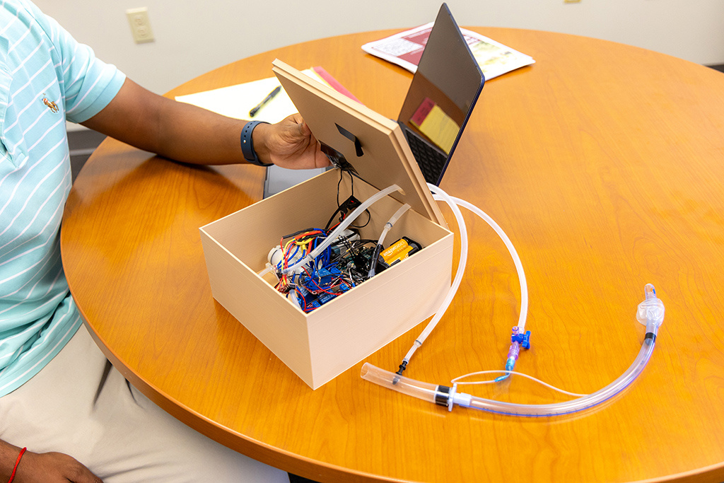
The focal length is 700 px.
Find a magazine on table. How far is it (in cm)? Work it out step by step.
Pixel: (476, 42)
Edge pixels: (363, 44), (534, 61)
Span in pixels = √((534 - 363)² + (61 - 44)²) = 172 px
True span ≈ 28.6 cm
Depth = focal length · true span / span in pixels = 700 · 28.6 / 172 = 116.4 cm
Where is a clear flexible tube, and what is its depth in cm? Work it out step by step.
Pixel: (533, 410)
Edge pixels: (365, 380), (652, 351)
Span in pixels = √((652 - 365)² + (380 - 351)²) = 288 px
True span ≈ 25.0 cm
Depth = focal length · true span / span in pixels = 700 · 25.0 / 288 = 60.8 cm
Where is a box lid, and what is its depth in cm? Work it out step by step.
Pixel: (359, 139)
Edge pixels: (273, 62), (446, 224)
Span in pixels = √((446 - 273)² + (224 - 62)²) = 237 px
True span ≈ 22.2 cm
Depth = focal length · true span / span in pixels = 700 · 22.2 / 237 = 65.6 cm
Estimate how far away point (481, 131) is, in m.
0.97
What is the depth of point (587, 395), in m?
0.60
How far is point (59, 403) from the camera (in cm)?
76.1
